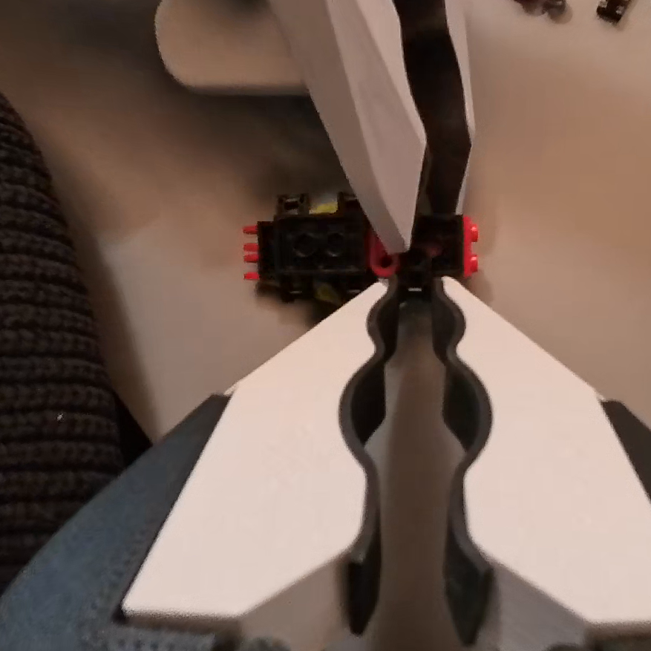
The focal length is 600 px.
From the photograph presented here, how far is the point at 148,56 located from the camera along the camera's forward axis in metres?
0.21

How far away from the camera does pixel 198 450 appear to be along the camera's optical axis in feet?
0.29

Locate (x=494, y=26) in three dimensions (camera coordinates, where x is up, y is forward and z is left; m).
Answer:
(0.096, 0.186, -0.056)

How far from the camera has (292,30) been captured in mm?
119

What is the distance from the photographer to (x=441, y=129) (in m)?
0.15

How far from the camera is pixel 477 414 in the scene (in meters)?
0.09

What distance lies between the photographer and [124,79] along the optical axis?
20.9cm

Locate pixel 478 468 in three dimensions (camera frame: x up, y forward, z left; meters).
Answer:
(-0.019, 0.079, -0.022)

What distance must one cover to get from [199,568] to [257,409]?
0.03 m

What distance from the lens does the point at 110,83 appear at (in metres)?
0.21

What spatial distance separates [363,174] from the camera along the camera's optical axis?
132 mm

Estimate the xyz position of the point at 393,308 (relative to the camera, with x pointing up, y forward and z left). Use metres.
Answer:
(0.004, 0.123, -0.015)

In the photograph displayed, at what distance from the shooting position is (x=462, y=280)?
167mm
